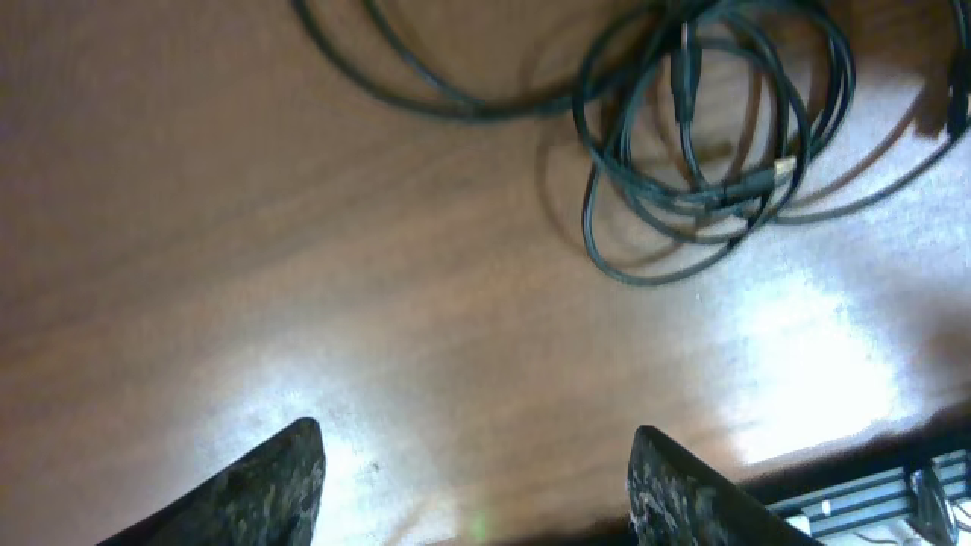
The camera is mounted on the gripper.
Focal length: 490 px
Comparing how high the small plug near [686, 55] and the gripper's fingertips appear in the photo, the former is higher.
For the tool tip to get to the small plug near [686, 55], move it 10.9 cm right, 6.2 cm up and 22.3 cm forward.
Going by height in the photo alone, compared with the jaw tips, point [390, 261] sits higher.
